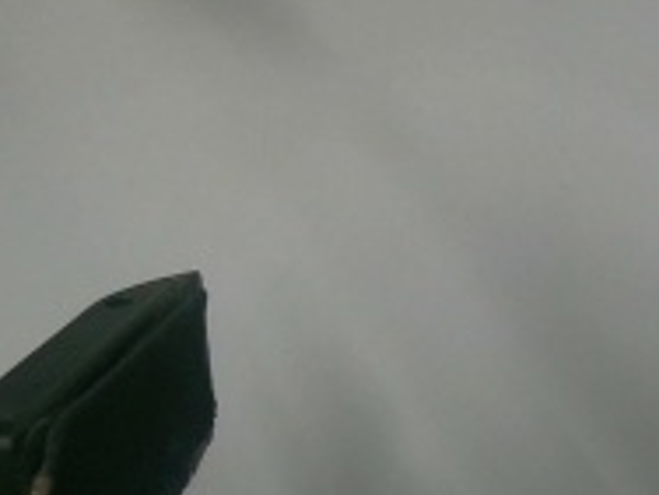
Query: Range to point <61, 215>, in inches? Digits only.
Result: 7.2
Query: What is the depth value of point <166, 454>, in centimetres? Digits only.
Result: 8.4
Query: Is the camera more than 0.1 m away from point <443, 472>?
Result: yes
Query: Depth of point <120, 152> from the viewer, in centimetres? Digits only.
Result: 19.1
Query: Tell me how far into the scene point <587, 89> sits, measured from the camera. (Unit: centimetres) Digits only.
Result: 18.1
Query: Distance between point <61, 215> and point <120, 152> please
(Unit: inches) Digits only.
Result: 0.8
